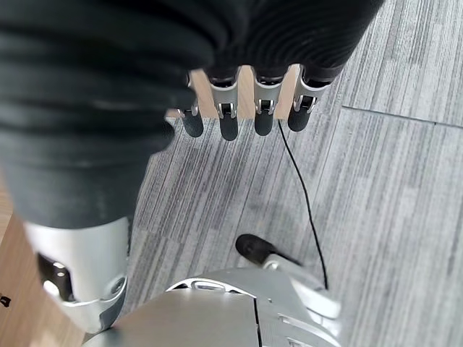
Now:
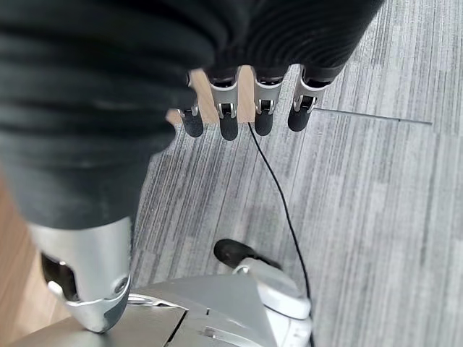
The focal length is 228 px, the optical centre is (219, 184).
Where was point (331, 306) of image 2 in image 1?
[351, 308]
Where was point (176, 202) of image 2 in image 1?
[201, 194]
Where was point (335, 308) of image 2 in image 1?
[354, 310]
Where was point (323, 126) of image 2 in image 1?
[353, 126]
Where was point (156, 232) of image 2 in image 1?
[180, 222]
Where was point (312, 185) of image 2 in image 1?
[338, 186]
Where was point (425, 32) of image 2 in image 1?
out of view
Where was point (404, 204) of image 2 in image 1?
[435, 210]
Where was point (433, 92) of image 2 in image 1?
out of view
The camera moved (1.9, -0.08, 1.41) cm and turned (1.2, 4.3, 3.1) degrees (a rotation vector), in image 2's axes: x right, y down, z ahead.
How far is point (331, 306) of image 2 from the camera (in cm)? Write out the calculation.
Same point in image 1: (351, 308)
Lens distortion: small
With the camera's turn undone = (351, 308) rotated by (-1.2, -4.3, -3.1) degrees = (337, 302)
Disparity in x = 337 − 331 = 6 px, too small to triangulate
Depth by eye ≈ 54.6 cm
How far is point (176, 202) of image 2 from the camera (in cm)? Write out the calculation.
Same point in image 1: (201, 194)
Lens distortion: small
With the camera's turn undone = (201, 194) rotated by (-1.2, -4.3, -3.1) degrees = (184, 200)
Disparity in x = 184 − 176 = 8 px, too small to triangulate
Depth by eye ≈ 65.8 cm
